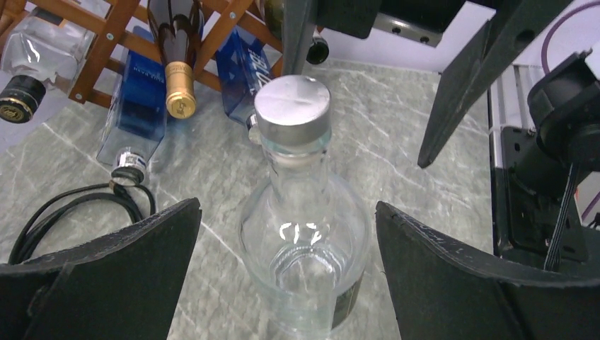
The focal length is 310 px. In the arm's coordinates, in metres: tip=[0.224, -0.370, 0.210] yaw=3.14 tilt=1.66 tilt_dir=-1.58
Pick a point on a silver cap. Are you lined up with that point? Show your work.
Silver cap: at (292, 99)
Going straight down, the gripper lands at: (293, 250)
Error right in the picture ≈ 0.007 m
Error up in the picture ≈ 0.019 m
Picture right, in the arm's axes = (cos(yaw), sin(yaw)) = (cos(3.14), sin(3.14)) = (-1.000, 0.002)
Picture up, in the arm's axes = (-sin(yaw), cos(yaw)) = (-0.002, -1.000)
Move = error right × picture right + error up × picture up = 0.007 × (-1.000, 0.002) + 0.019 × (-0.002, -1.000) = (-0.007, -0.019) m
New position = tip + move = (0.224, -0.370) + (-0.007, -0.019) = (0.217, -0.389) m
Length of the move = √((-0.007)² + (-0.019)²) = 0.02025 m
Lined up (within 0.02 m)? 0.02025 ≥ 0.02, so no
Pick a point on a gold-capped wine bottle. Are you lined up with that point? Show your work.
Gold-capped wine bottle: at (175, 19)
Going straight down, the gripper lands at: (293, 250)
Error right in the picture ≈ -0.157 m
Error up in the picture ≈ 0.320 m
Picture right, in the arm's axes = (cos(yaw), sin(yaw)) = (cos(3.14), sin(3.14)) = (-1.000, 0.002)
Picture up, in the arm's axes = (-sin(yaw), cos(yaw)) = (-0.002, -1.000)
Move = error right × picture right + error up × picture up = -0.157 × (-1.000, 0.002) + 0.320 × (-0.002, -1.000) = (0.156, -0.320) m
New position = tip + move = (0.224, -0.370) + (0.156, -0.320) = (0.380, -0.690) m
Length of the move = √(0.156² + (-0.320)²) = 0.356 m
Lined up (within 0.02 m)? 0.356 ≥ 0.02, so no
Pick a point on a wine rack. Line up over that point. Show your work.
Wine rack: at (82, 92)
Going straight down, the gripper lands at: (293, 250)
Error right in the picture ≈ -0.300 m
Error up in the picture ≈ 0.275 m
Picture right, in the arm's axes = (cos(yaw), sin(yaw)) = (cos(3.14), sin(3.14)) = (-1.000, 0.002)
Picture up, in the arm's axes = (-sin(yaw), cos(yaw)) = (-0.002, -1.000)
Move = error right × picture right + error up × picture up = -0.300 × (-1.000, 0.002) + 0.275 × (-0.002, -1.000) = (0.299, -0.276) m
New position = tip + move = (0.224, -0.370) + (0.299, -0.276) = (0.523, -0.646) m
Length of the move = √(0.299² + (-0.276)²) = 0.407 m
Lined up already (within 0.02 m)? 0.407 ≥ 0.02, so no
